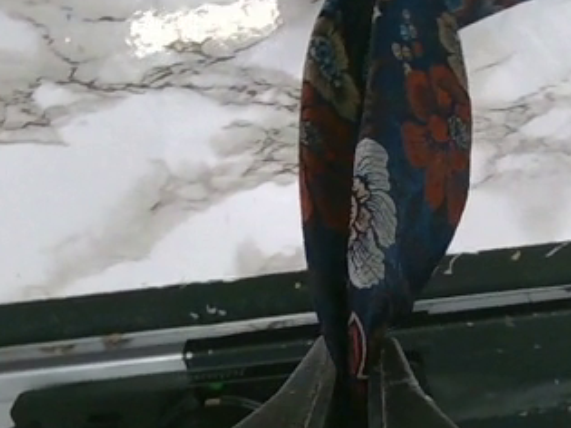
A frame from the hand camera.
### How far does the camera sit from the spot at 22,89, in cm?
27.2

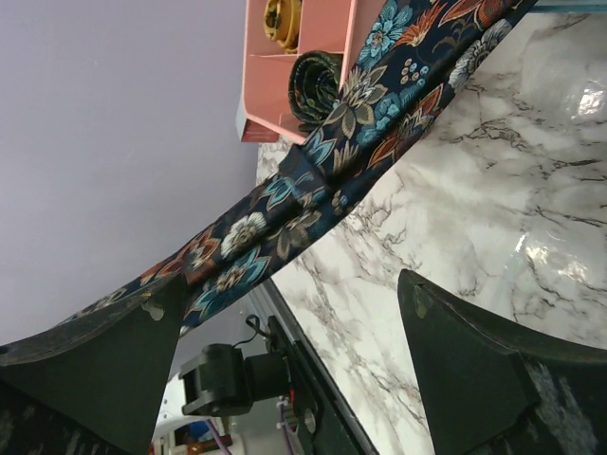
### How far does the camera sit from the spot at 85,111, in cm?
56.5

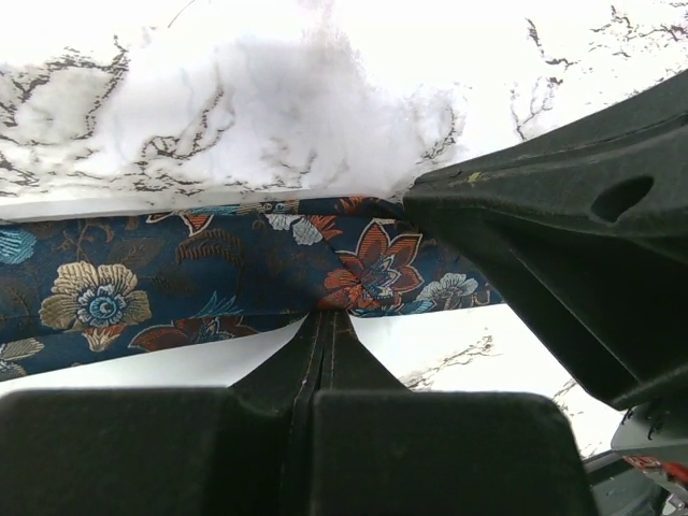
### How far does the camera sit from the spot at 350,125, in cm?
13.2

